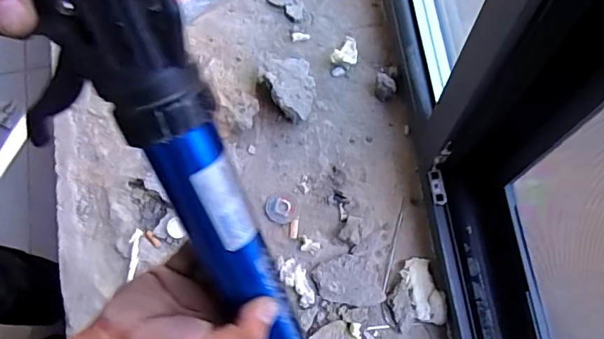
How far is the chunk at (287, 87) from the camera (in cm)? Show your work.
Opposite edges: (293, 57), (294, 124)
True span ≈ 10.4 cm
Span in pixels = √((294 - 293)² + (124 - 57)²) = 67 px
Focal length ≈ 510 px
Distance = focal length · true span / span in pixels = 510 · 10.4 / 67 = 79.2 cm
